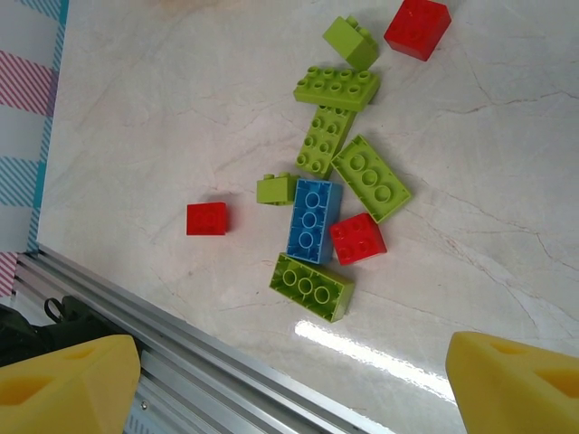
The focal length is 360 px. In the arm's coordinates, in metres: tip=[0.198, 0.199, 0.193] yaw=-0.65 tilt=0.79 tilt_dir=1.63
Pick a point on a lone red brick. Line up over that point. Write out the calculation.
Lone red brick: at (207, 219)
Where the gripper would land: (436, 291)
Offset right in the picture ≈ -0.203 m
Offset up in the picture ≈ 0.063 m
Picture right, in the arm's axes = (cos(yaw), sin(yaw)) = (cos(-0.65), sin(-0.65)) = (0.796, -0.605)
Picture up, in the arm's axes = (-sin(yaw), cos(yaw)) = (0.605, 0.796)
Move = offset right * picture right + offset up * picture up = -0.203 * (0.796, -0.605) + 0.063 * (0.605, 0.796) = (-0.123, 0.173) m
Target = tip + move = (0.198, 0.199) + (-0.123, 0.173) = (0.075, 0.372) m
Distance to move = sqrt((-0.123)^2 + 0.173^2) = 0.212 m
Lined up already (within 0.02 m)? 0.212 >= 0.02, so no
